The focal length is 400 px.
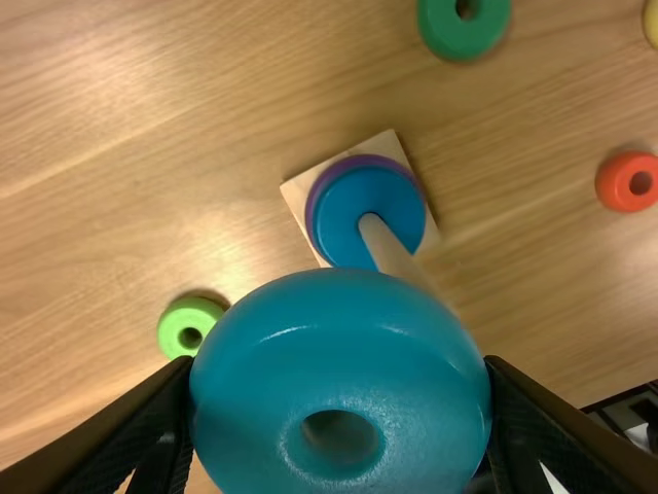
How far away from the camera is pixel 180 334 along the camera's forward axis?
28.9 centimetres

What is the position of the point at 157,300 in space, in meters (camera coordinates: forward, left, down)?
(0.300, 0.131, 0.041)

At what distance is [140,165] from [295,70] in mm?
124

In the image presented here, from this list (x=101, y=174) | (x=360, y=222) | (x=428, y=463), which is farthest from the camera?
(x=101, y=174)

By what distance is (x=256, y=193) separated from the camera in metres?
0.284

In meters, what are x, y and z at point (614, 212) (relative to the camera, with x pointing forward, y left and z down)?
(0.300, -0.212, -0.024)

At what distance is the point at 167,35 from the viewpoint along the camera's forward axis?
0.256 metres

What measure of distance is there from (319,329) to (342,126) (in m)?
0.225

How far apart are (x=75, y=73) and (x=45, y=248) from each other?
0.405 ft

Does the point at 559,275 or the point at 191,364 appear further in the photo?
the point at 559,275

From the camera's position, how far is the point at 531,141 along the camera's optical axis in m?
0.284

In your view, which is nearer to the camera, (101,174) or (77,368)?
(101,174)

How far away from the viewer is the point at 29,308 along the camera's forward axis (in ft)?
0.973

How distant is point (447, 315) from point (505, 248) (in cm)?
24.6

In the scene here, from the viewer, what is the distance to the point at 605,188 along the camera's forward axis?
28.4cm

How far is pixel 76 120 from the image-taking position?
26.6 centimetres

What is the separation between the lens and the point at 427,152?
11.14 inches

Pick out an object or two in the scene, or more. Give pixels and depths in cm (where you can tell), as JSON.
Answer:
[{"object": "light blue ring", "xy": [340, 366]}, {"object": "peg", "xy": [385, 244], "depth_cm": 18.1}, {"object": "purple ring", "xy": [357, 161]}, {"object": "dark blue ring", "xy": [344, 217]}, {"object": "light green ring", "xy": [195, 312]}]
